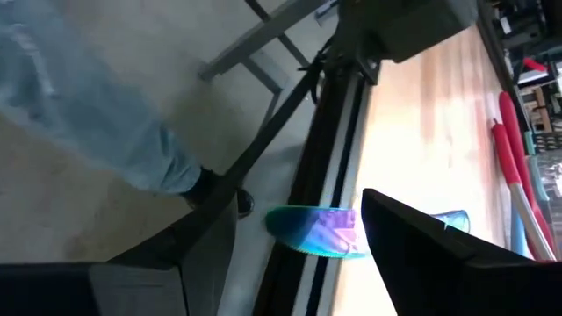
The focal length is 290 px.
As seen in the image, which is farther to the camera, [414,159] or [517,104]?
[517,104]

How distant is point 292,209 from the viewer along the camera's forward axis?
0.340 feet

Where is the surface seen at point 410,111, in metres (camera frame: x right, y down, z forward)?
(0.092, -0.033, 0.201)

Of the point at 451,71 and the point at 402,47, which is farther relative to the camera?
the point at 451,71

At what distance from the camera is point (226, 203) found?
0.305 ft

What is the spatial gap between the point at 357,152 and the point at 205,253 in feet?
0.301

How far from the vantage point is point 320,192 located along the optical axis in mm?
121

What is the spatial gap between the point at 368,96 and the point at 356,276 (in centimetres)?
9.5

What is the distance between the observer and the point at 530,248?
0.351 m

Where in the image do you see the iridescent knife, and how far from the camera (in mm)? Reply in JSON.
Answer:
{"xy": [320, 233], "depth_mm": 105}

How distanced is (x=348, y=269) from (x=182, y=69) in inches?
33.07

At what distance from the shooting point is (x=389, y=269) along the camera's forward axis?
0.086m

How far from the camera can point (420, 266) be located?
70 millimetres

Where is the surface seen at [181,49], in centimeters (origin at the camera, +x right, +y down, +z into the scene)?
(-29.2, -32.1, 84.3)

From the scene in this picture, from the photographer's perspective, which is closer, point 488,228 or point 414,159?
point 414,159

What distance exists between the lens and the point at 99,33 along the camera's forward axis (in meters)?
0.691

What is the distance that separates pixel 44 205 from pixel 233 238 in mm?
695

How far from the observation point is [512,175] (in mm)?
380
